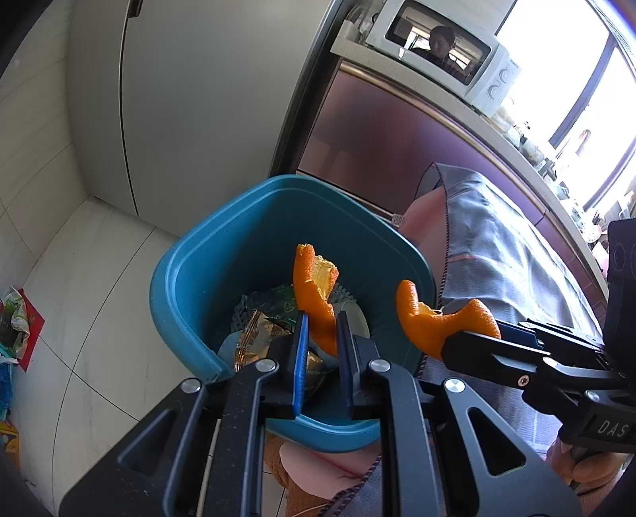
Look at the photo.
Q: Okay, the tall grey refrigerator at (x=199, y=100) versus the curled orange peel at (x=312, y=294): which one's closer to the camera?
A: the curled orange peel
Q: Guess how far the blue trash bin at (x=187, y=278) is from the lens. A rough figure will do.
A: roughly 16 cm
Q: Tell me if the surface at (x=148, y=122) is nearer to the camera than 80 cm.
A: yes
